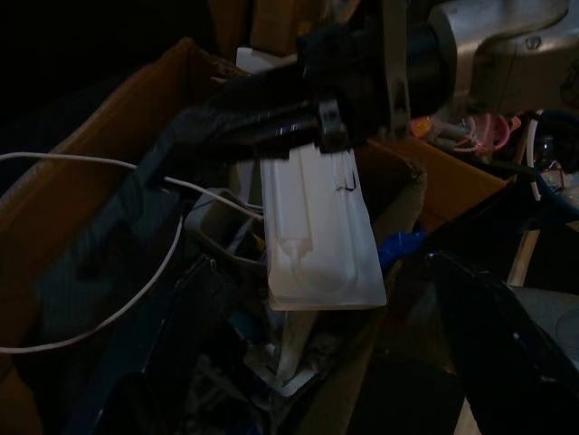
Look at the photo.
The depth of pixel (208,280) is 10 centimetres.
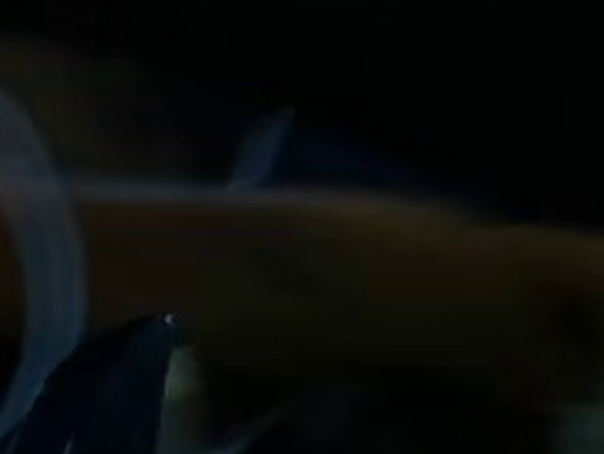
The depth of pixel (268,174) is 28 centimetres.
